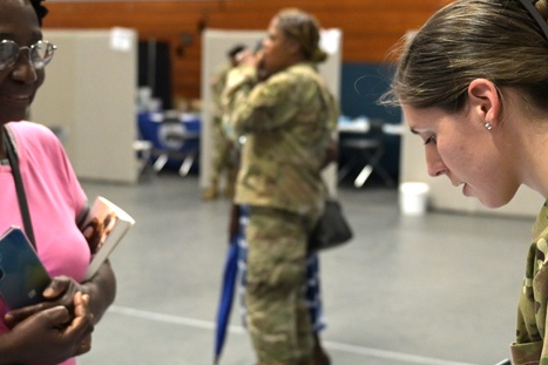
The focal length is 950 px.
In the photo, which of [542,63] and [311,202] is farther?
[311,202]

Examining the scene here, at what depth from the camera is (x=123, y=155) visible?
35.4 ft

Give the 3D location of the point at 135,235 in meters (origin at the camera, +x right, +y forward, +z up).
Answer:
(-1.16, 7.87, -0.44)

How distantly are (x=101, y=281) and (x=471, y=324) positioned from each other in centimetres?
402

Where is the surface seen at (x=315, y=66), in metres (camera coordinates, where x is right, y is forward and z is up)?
(0.18, 4.23, 0.51)

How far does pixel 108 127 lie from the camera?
35.4 feet

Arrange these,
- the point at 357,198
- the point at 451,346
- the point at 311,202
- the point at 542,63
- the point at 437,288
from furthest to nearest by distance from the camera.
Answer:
the point at 357,198
the point at 437,288
the point at 451,346
the point at 311,202
the point at 542,63

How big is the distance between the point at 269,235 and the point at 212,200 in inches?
234

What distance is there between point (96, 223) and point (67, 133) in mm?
9429

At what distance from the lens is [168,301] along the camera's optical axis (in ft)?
19.1

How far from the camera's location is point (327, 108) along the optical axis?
13.3ft

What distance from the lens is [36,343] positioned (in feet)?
4.90

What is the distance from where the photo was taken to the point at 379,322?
550 cm

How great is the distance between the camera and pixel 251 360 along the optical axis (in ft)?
15.6

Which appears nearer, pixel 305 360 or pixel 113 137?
pixel 305 360

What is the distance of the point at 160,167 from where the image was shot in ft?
39.6

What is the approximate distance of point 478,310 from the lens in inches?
228

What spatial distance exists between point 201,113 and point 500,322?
20.5 ft

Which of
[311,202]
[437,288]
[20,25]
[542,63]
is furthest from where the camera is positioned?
[437,288]

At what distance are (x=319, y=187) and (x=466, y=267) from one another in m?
3.21

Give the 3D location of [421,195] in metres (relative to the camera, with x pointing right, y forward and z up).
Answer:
(1.41, 9.35, -0.13)

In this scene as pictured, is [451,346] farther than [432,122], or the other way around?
[451,346]

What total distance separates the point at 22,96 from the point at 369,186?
10.00 m
